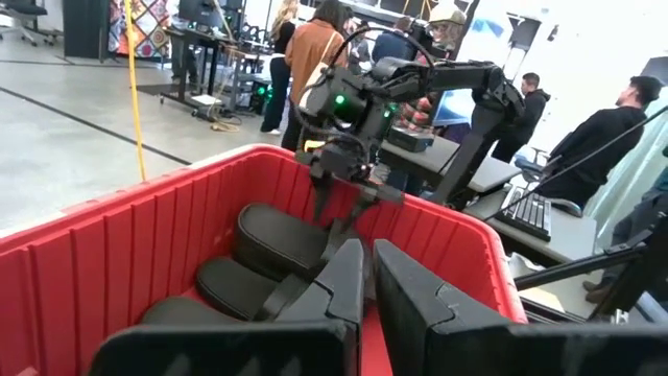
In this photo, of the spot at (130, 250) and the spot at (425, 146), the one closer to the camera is the spot at (130, 250).
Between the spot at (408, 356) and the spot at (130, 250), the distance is 363 millimetres.
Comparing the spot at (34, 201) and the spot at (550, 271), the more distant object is the spot at (34, 201).
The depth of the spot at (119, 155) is 2763 millimetres.
